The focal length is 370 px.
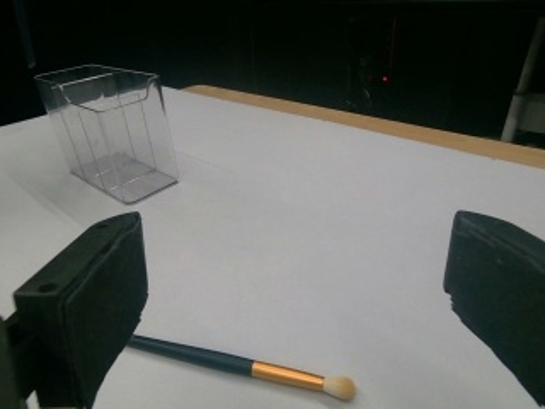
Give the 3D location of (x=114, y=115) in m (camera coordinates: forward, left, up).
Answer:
(0.291, 0.126, 0.071)

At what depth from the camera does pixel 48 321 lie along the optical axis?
6.0cm

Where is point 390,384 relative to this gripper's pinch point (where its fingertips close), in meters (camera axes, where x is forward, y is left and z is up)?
(0.063, -0.050, -0.078)

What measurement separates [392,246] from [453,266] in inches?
7.26

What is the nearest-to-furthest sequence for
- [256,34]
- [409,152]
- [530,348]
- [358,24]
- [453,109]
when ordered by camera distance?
1. [530,348]
2. [409,152]
3. [256,34]
4. [453,109]
5. [358,24]

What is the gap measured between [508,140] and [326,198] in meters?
1.56

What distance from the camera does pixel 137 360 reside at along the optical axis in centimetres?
19.2

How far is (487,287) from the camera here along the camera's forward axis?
2.93 inches

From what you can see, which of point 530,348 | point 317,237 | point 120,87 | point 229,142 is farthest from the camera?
point 229,142

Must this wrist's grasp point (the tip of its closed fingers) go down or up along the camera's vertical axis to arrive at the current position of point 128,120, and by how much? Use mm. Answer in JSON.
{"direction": "up", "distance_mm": 76}

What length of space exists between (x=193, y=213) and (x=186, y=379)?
0.15m

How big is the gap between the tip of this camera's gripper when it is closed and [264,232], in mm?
174

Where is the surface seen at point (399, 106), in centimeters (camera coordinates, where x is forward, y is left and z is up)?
(184.9, -62.8, 48.6)

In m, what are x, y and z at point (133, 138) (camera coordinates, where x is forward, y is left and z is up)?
(0.310, 0.118, 0.056)

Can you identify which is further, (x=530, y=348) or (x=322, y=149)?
(x=322, y=149)

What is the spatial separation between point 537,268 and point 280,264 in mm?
196

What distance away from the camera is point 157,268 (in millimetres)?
255

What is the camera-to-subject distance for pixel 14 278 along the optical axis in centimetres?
25.2

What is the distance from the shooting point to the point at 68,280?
0.06 m

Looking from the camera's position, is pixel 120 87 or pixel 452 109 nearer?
pixel 120 87

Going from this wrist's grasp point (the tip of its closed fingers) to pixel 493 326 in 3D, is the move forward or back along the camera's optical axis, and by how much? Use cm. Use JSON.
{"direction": "back", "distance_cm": 3.9}

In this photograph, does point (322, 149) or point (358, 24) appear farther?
point (358, 24)

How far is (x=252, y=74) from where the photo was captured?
1.69 metres

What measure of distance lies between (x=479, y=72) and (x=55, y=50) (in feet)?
5.97

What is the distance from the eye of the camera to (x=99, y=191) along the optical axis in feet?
1.17

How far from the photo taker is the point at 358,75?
6.327 ft

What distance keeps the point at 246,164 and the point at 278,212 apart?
0.329 ft
